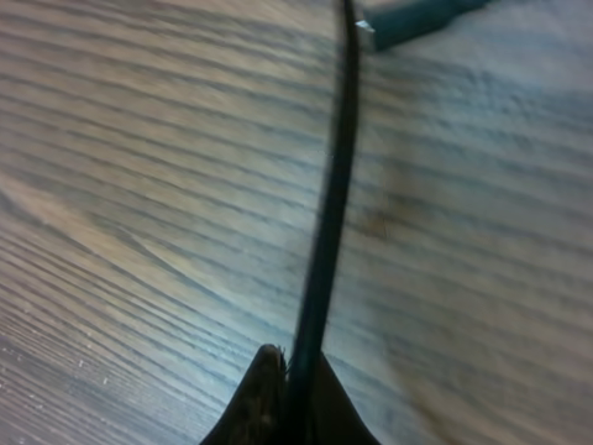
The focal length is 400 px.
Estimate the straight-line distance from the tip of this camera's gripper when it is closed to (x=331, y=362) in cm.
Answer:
5.5

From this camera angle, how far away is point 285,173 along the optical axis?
0.134 meters

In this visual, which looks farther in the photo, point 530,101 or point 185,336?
point 185,336

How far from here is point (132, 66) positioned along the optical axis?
0.138 meters

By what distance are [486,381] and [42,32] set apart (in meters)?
0.197

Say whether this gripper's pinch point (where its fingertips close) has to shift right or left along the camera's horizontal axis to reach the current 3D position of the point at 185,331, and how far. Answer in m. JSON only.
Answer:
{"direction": "left", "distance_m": 0.043}

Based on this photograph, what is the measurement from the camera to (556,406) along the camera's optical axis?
0.431ft

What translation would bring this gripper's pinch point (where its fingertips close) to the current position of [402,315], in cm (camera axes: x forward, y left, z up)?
(4.1, -3.5, 0.3)

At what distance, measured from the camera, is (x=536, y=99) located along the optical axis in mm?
114

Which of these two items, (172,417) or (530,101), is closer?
(530,101)

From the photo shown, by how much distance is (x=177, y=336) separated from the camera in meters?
0.157

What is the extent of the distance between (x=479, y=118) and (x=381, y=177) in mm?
34

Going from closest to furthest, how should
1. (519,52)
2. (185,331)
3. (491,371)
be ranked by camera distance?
(519,52) → (491,371) → (185,331)

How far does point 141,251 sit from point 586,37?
0.519ft

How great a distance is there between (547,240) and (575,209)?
0.012m

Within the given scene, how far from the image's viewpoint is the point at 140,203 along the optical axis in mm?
148

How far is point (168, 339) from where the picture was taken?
0.158m

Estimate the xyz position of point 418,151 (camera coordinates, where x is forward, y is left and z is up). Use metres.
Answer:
(0.124, -0.038, 0.022)

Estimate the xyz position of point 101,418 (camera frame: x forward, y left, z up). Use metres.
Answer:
(0.174, 0.085, -0.085)

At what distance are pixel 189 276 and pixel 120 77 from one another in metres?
0.075

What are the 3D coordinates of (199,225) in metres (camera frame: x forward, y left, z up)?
(0.145, 0.035, -0.001)

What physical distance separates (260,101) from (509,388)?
127mm

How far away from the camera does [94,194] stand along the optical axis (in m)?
0.152

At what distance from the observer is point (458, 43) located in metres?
0.116

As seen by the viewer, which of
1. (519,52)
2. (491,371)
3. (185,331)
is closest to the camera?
(519,52)

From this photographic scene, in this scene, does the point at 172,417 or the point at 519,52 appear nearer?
the point at 519,52

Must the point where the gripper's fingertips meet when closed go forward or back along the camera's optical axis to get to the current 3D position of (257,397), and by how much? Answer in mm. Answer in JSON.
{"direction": "back", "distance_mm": 26}
